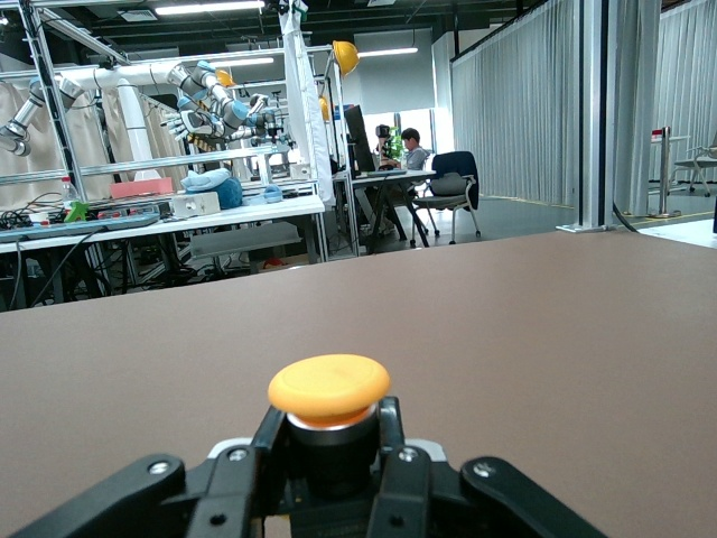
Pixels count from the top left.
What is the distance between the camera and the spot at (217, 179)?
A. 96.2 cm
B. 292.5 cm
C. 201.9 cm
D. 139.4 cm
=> C
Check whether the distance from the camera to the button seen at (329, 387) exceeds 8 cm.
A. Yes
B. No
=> A
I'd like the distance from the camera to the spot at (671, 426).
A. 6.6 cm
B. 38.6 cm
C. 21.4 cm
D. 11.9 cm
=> C
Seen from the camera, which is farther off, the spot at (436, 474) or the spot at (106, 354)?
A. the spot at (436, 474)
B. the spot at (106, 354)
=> B
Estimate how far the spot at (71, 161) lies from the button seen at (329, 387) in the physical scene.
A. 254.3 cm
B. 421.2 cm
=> A
